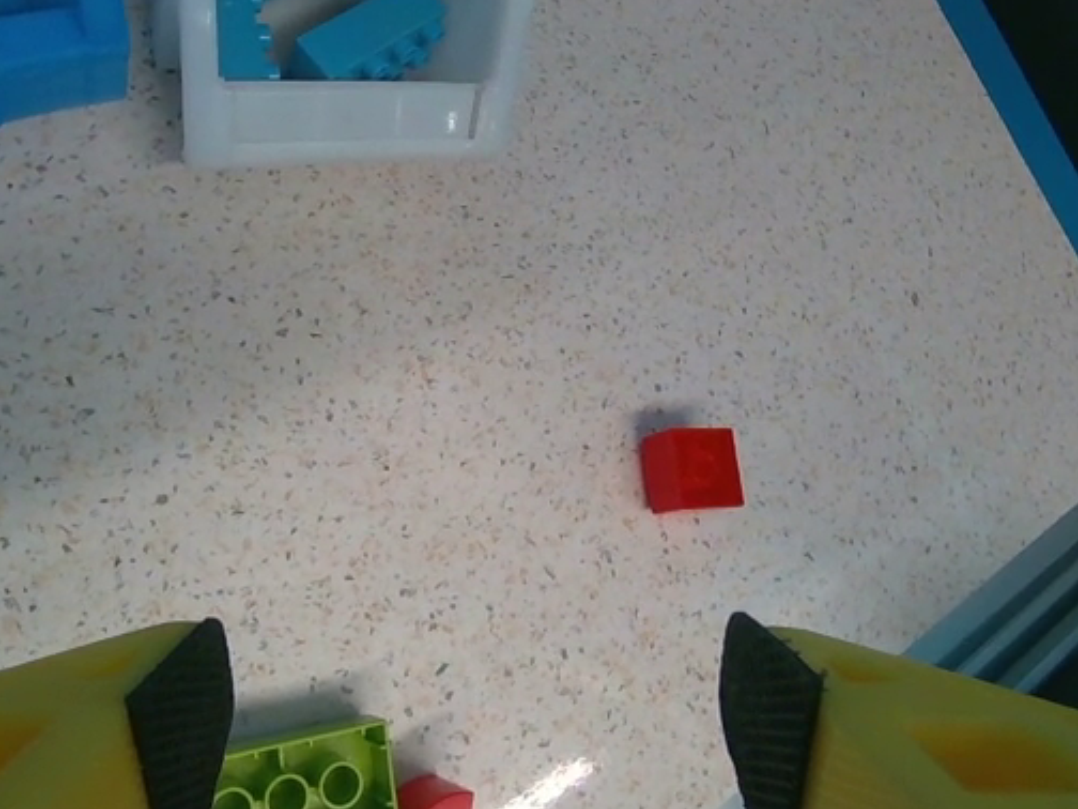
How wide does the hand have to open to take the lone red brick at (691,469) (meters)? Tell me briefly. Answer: The lone red brick at (691,469) is roughly 0.038m across.
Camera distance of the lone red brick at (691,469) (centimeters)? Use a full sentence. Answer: The lone red brick at (691,469) appears at a camera distance of 32.4cm.
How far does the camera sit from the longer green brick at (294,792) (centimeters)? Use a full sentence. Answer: The longer green brick at (294,792) lies at roughly 24.2cm from the camera.
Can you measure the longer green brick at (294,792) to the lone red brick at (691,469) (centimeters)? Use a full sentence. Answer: As the crow flies, the longer green brick at (294,792) to the lone red brick at (691,469) is 18.2cm.
